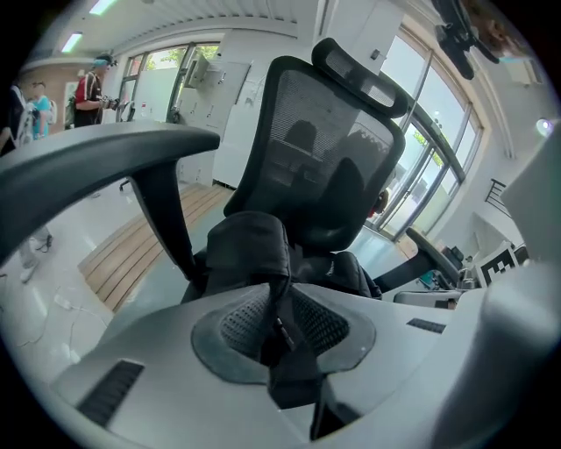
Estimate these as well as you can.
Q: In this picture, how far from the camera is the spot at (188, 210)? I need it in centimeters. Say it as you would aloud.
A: One hundred sixteen centimetres
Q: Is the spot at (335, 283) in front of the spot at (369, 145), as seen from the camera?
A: Yes
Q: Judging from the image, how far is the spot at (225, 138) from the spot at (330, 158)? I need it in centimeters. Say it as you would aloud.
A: One hundred fifty-six centimetres
